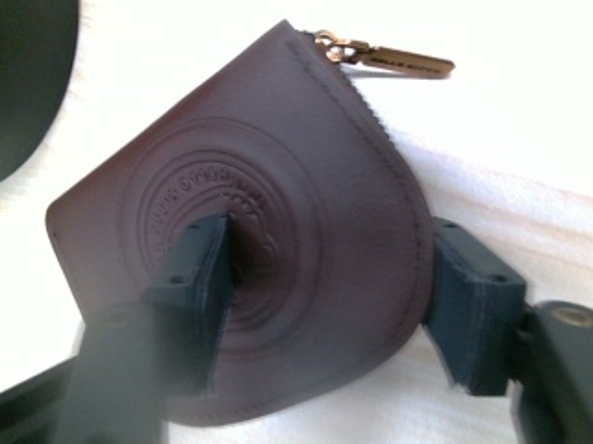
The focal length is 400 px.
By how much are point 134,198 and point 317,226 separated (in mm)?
52

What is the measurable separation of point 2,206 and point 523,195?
7.35 inches

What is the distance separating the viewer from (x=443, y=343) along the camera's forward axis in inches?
3.18

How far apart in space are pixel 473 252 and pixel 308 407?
0.292 feet

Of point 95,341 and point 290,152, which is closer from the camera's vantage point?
point 95,341

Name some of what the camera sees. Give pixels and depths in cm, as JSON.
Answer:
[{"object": "pouch", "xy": [308, 158], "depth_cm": 9.7}]

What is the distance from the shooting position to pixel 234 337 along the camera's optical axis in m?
0.110

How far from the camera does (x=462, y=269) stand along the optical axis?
7.4 centimetres

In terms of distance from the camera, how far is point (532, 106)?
4.28 inches

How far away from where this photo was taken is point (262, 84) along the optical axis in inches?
3.84

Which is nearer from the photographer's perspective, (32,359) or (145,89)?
(145,89)

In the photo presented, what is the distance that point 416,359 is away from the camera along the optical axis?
12.7 centimetres

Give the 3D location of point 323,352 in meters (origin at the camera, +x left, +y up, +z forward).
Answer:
(-0.007, -0.034, 0.105)

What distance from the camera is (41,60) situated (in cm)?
12.8

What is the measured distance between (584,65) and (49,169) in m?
0.175

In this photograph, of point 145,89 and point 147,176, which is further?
point 145,89

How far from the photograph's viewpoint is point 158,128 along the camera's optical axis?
11.1cm

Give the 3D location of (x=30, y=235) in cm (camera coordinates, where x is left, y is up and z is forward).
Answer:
(10.6, -0.6, 15.7)
